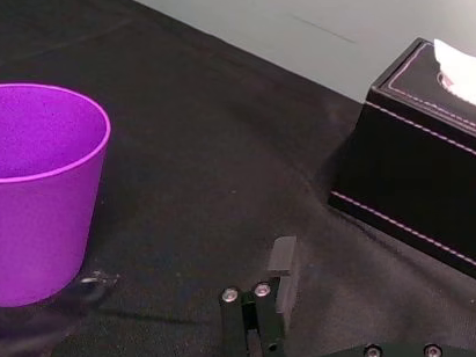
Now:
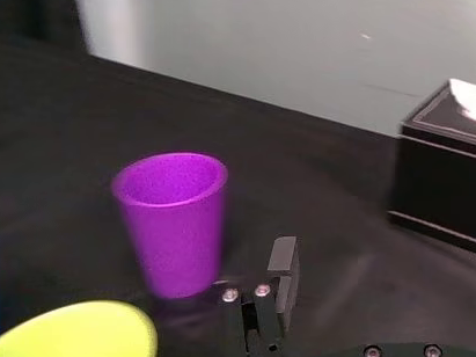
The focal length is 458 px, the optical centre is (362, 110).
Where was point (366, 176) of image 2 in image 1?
[301, 138]
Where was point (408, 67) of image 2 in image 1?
[350, 8]
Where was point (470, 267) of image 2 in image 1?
[424, 274]
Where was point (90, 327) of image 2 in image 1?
out of view
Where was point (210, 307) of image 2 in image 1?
[68, 321]
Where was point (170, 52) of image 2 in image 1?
out of view
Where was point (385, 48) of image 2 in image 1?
out of view
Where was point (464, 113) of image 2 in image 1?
[447, 85]
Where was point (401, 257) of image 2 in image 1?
[343, 256]
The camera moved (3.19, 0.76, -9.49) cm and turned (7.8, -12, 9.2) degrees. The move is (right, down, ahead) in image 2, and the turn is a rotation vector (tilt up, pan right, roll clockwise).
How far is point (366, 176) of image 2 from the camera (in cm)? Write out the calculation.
Same point in image 1: (301, 138)
Lens distortion: small
Without the rotation = (301, 138) rotated by (-7.8, 12, -9.2) degrees = (407, 203)
Disparity in x = 407 - 366 = 41 px
Pixels from centre = 407 - 362 = 45 px
Depth = (focal length · move right - pixels from centre · move ahead) / disparity = (458 · 3.19 - 45 · (-9.49)) / 41 = (1461.02 - (-427.05)) / 41 = 1888.07 / 41 = 46.1 cm
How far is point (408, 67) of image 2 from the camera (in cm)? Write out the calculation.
Same point in image 1: (350, 8)
Lens distortion: small
Without the rotation = (350, 8) rotated by (-7.8, 12, -9.2) degrees = (435, 66)
Disparity in x = 435 - 408 = 27 px
Pixels from centre = 435 - 362 = 73 px
Depth = (focal length · move right - pixels from centre · move ahead) / disparity = (458 · 3.19 - 73 · (-9.49)) / 27 = (1461.02 - (-692.77)) / 27 = 2153.79 / 27 = 79.8 cm
